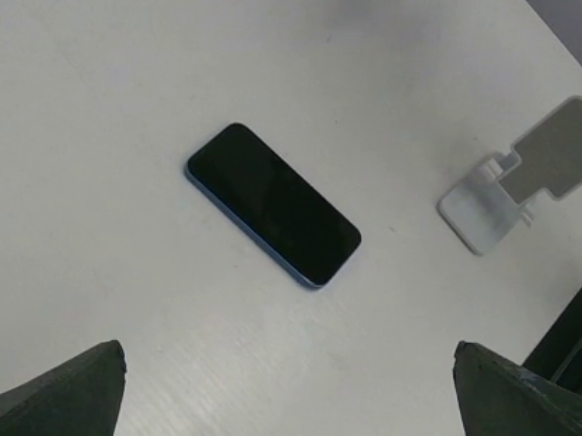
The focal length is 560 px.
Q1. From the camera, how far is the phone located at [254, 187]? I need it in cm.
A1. Estimated at 45.1 centimeters.

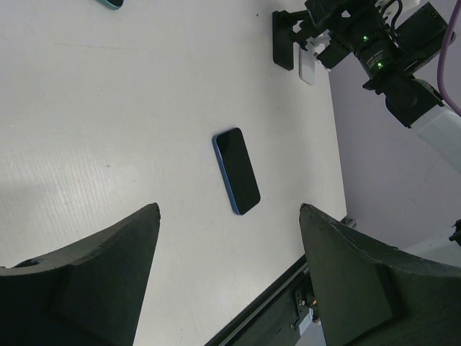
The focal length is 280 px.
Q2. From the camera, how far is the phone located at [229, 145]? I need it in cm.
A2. Estimated at 48.0 centimeters.

